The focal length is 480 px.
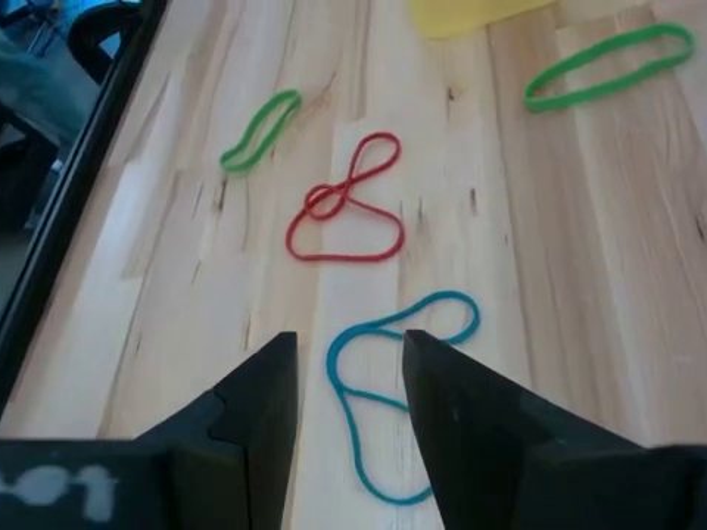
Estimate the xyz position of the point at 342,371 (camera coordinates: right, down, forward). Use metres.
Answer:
(-0.006, 0.050, 0.223)

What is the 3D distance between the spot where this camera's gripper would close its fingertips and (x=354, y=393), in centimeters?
11.1

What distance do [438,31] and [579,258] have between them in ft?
0.58

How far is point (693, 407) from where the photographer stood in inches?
6.70

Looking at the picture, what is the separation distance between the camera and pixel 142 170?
37.1 cm

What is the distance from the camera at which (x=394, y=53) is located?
32.1cm

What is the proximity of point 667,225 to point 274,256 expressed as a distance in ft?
0.61

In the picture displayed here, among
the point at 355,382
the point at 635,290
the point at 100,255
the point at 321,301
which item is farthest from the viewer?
the point at 100,255

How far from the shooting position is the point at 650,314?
189 millimetres

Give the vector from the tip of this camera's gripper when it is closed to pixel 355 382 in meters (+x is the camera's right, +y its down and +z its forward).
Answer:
(0.000, 0.033, 0.108)

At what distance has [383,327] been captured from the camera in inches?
8.92

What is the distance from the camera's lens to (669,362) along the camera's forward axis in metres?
0.18

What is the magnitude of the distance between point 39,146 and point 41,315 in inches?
78.19

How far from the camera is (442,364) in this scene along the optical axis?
0.288 feet

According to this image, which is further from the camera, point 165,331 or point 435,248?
point 165,331

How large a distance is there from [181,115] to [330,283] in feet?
0.77

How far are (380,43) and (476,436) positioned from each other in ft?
1.03

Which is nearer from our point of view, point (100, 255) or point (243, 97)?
point (100, 255)

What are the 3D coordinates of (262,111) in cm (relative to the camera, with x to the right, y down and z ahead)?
(-6.6, -11.1, 34.1)

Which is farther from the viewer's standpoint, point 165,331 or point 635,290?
point 165,331

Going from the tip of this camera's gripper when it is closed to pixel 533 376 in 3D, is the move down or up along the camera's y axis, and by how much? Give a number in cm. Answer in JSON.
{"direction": "down", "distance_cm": 2.3}

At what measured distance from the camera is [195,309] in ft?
0.91

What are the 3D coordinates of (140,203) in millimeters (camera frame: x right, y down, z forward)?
(-162, -46, 349)

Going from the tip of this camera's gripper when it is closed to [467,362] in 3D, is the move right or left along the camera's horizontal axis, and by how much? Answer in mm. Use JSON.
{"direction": "right", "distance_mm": 20}

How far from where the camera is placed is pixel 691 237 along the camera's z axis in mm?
197

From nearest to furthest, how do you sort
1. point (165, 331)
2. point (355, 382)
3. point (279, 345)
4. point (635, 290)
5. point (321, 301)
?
point (279, 345) < point (635, 290) < point (355, 382) < point (321, 301) < point (165, 331)

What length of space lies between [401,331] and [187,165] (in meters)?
0.22
